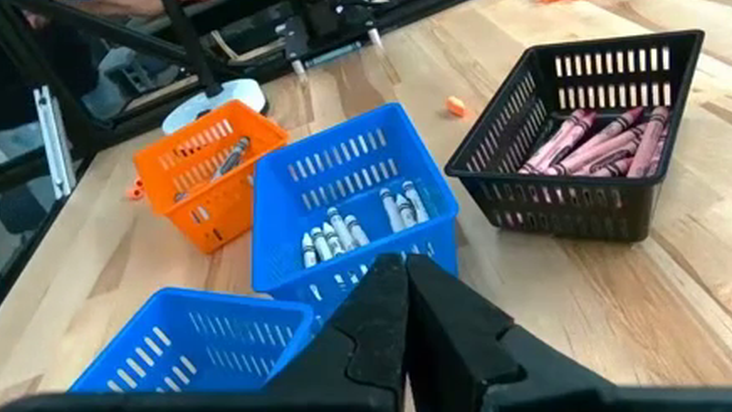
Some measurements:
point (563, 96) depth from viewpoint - 16 inches
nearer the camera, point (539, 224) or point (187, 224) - point (539, 224)
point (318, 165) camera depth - 16 inches
